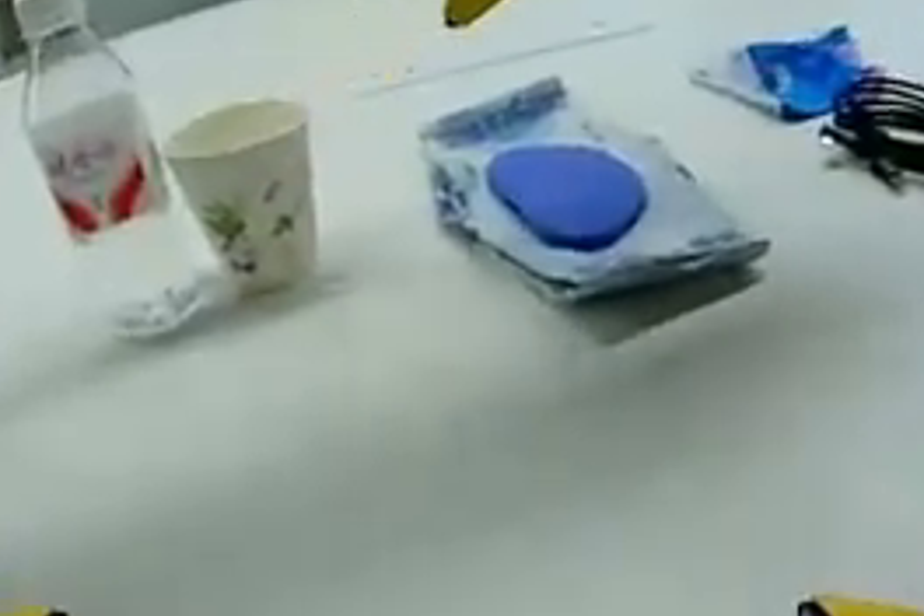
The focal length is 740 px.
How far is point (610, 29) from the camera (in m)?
0.654
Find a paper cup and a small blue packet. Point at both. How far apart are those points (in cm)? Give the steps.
Paper cup: at (239, 159), depth: about 32.2 cm
Small blue packet: at (680, 236), depth: about 34.6 cm
Gap in the image plane: about 21.0 cm
Depth gap = 34.6 - 32.2 = 2.4 cm
Straight-line distance = sqrt(gap in the image plane^2 + depth gap^2) = sqrt(21.0^2 + 2.4^2) = 21.1 cm
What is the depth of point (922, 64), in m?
0.522
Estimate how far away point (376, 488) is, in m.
0.255
